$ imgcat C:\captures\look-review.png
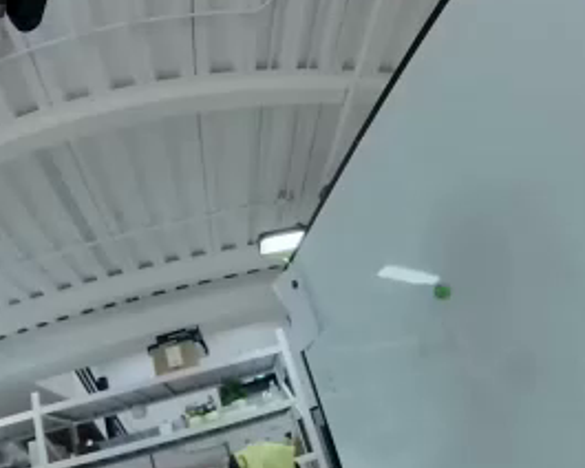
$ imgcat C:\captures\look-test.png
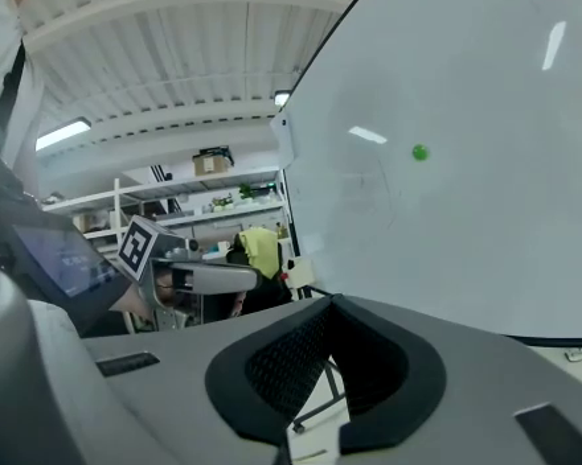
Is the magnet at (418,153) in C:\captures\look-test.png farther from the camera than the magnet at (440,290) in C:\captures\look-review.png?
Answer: No
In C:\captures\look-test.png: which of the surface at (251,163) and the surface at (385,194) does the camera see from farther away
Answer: The surface at (251,163)
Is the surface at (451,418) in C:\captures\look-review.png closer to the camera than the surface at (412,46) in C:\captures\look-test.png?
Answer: No
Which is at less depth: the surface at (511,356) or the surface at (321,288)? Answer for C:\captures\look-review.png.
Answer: The surface at (511,356)
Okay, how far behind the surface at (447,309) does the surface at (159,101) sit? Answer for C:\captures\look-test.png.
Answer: 1.789 meters
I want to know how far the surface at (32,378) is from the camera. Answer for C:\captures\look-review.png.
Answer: 2.827 meters
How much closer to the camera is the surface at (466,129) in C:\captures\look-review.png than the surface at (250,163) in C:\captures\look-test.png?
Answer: 2.891 meters
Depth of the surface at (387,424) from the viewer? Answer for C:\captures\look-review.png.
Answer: 0.710 meters
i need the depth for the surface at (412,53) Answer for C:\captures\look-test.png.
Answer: 0.254 meters
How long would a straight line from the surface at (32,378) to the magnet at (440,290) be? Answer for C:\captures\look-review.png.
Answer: 4.039 meters
